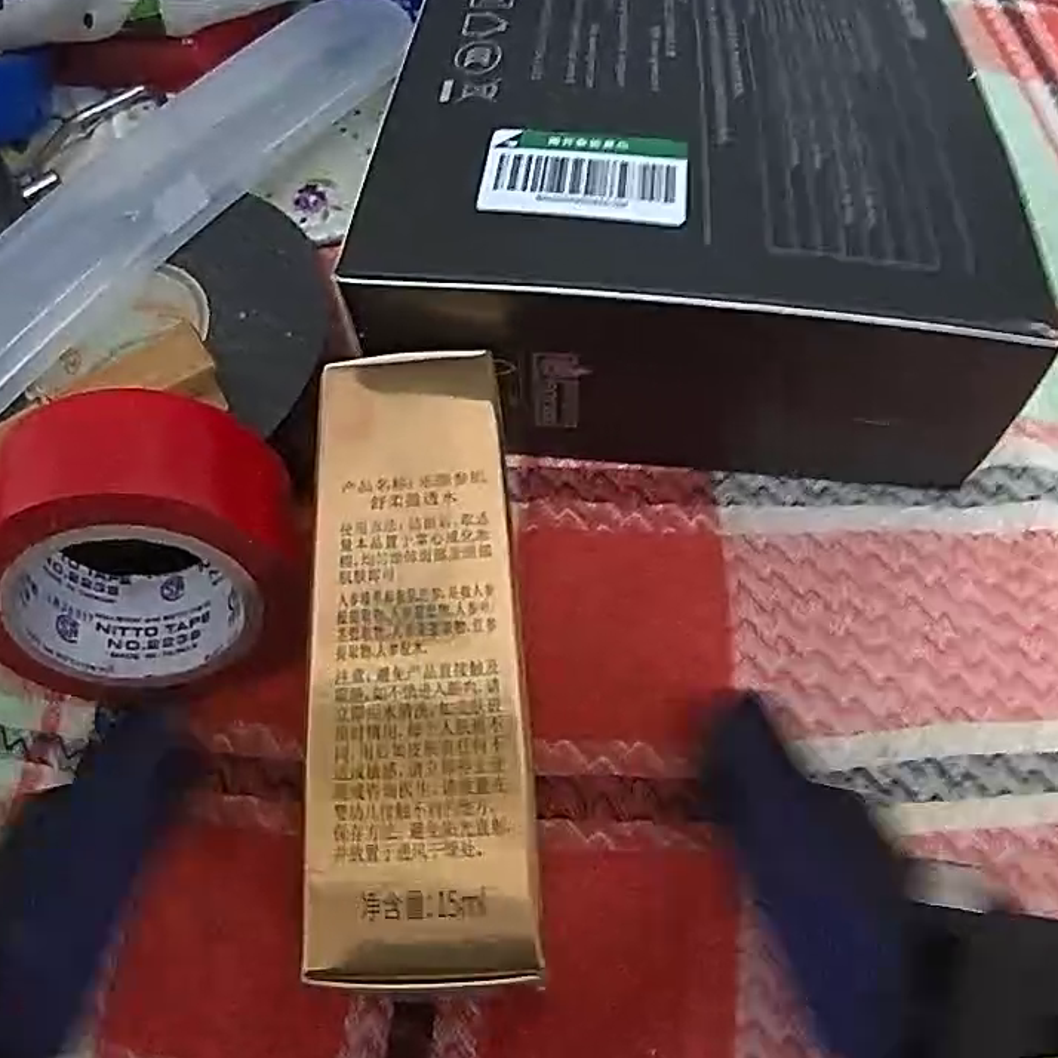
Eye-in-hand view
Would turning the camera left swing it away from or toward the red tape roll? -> Toward.
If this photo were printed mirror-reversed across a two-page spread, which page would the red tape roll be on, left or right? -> Right.
